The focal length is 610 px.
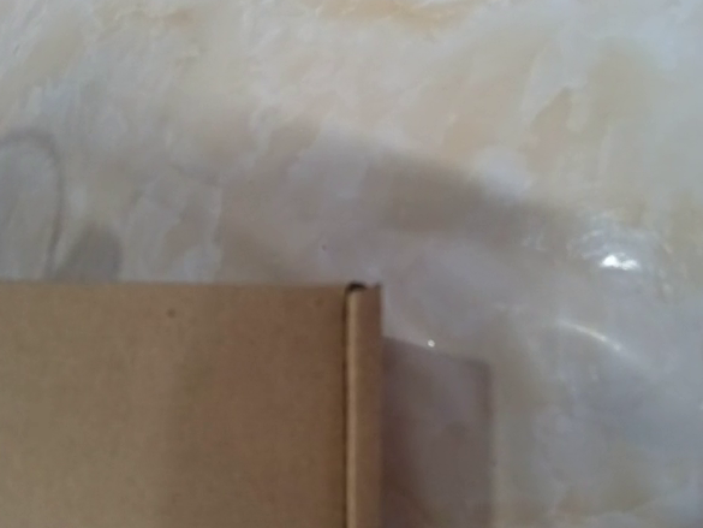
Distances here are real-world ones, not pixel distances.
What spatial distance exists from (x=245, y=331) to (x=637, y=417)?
8.4cm

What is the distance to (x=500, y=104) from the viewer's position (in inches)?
6.04

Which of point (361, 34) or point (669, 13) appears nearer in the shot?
point (669, 13)

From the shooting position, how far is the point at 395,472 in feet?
0.480

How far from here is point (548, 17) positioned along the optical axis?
0.497 ft

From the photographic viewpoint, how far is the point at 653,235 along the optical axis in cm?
12.8

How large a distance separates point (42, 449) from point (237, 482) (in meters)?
0.037

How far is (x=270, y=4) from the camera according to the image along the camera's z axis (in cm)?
20.6

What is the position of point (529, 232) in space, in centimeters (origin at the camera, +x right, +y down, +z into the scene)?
(4.2, -0.7, 14.3)

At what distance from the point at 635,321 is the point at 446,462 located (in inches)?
2.14

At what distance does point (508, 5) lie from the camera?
0.519 feet

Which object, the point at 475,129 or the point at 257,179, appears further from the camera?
the point at 257,179

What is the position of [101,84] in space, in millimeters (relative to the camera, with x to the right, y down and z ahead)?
(-108, -78, 249)

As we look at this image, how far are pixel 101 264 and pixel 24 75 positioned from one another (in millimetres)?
145

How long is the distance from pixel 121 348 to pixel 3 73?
0.930 ft

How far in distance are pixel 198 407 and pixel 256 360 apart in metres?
0.013

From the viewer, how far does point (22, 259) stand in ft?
0.828

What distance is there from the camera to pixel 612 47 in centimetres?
14.1

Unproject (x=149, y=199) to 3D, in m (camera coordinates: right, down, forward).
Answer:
(-0.073, -0.023, 0.215)

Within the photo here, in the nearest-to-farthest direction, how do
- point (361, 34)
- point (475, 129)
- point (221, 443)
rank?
point (221, 443) → point (475, 129) → point (361, 34)

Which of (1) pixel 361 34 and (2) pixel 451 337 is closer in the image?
(2) pixel 451 337

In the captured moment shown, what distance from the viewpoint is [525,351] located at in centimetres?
13.7

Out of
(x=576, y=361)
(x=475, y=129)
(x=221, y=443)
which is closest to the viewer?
(x=221, y=443)
